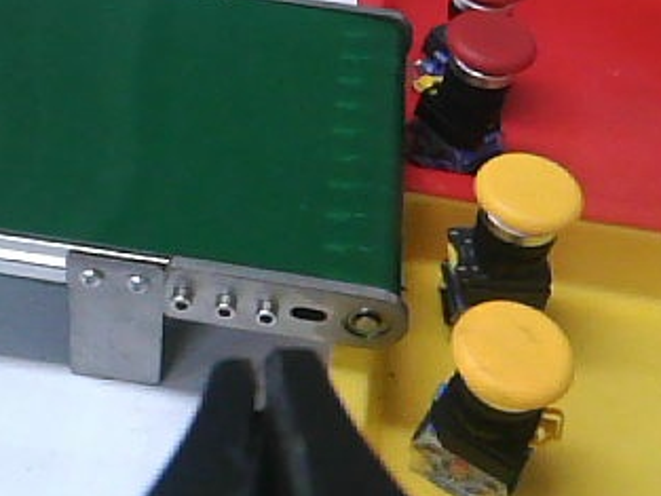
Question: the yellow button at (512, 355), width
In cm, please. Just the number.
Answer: 3.6

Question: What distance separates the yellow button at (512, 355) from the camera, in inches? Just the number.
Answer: 12.5

